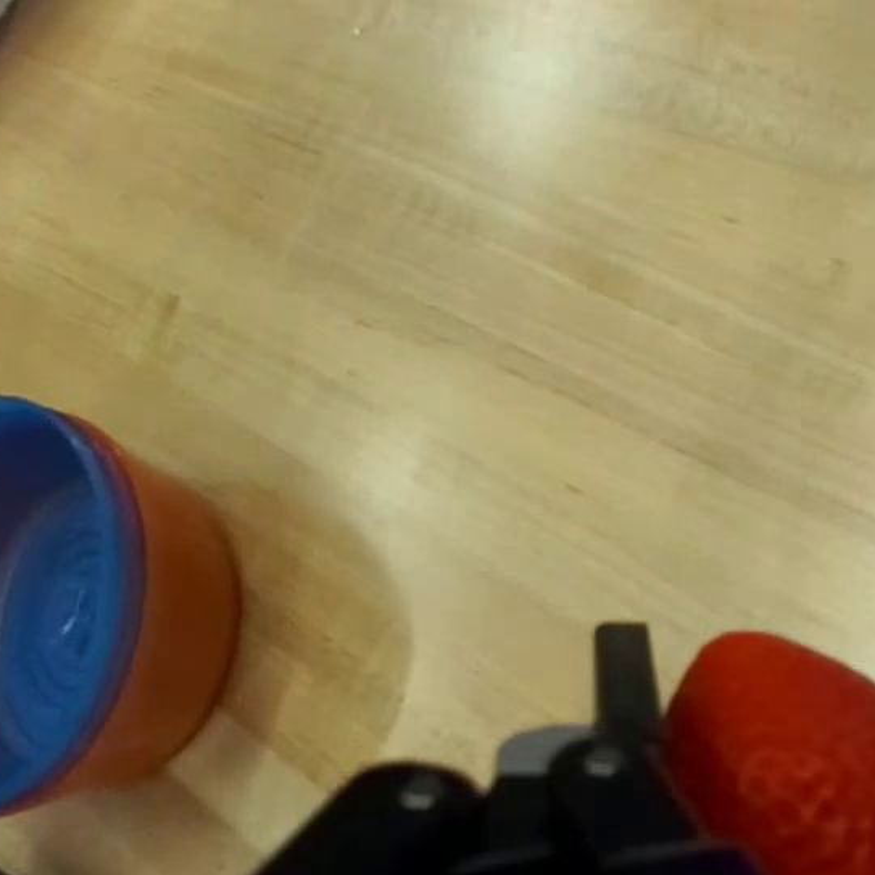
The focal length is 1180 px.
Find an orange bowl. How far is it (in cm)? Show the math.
Position in the image: (184, 629)
Edges: (113, 787), (170, 475)
Size in pixels = √((170 − 113)² + (787 − 475)²) = 317 px
Real size ≈ 9.3 cm
Distance from the camera = focal length × real size ÷ size in pixels = 1180 × 9.3 ÷ 317 = 34.6 cm
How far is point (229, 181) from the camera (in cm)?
39.9
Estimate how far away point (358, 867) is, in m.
0.104
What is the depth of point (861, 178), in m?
0.294
